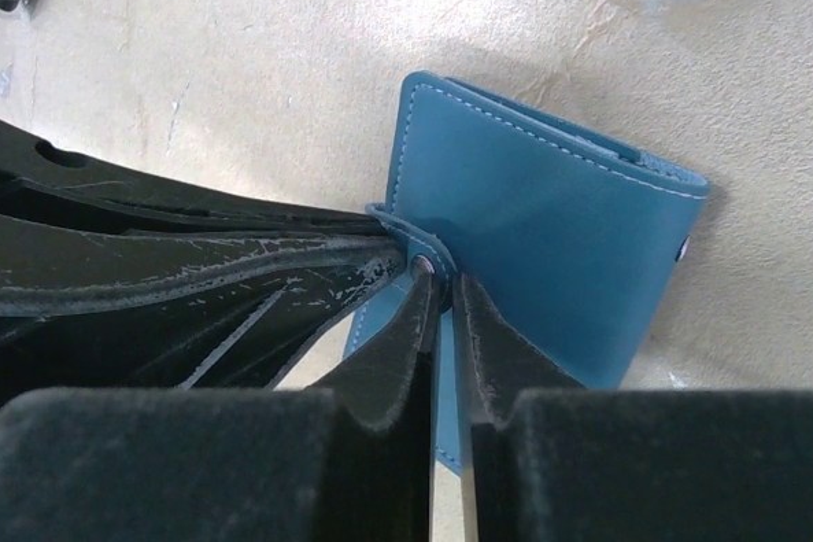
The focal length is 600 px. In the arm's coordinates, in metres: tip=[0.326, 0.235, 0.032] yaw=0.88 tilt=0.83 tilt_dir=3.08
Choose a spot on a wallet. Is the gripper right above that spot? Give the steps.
Wallet: pixel (532, 205)
Where the gripper would land: (491, 259)
Gap right in the image ≈ 0.019 m
Gap up in the image ≈ 0.021 m
Image right, in the arm's axes = (cos(yaw), sin(yaw)) = (cos(0.88), sin(0.88)) = (0.637, 0.771)
Image up, in the arm's axes = (-sin(yaw), cos(yaw)) = (-0.771, 0.637)
Move = gap right × image right + gap up × image up = 0.019 × (0.637, 0.771) + 0.021 × (-0.771, 0.637) = (-0.004, 0.028) m
Target = tip + move = (0.326, 0.235) + (-0.004, 0.028) = (0.322, 0.263) m
Length of the move = √((-0.004)² + 0.028²) = 0.028 m
Lined up (within 0.02 m)? 0.028 ≥ 0.02, so no
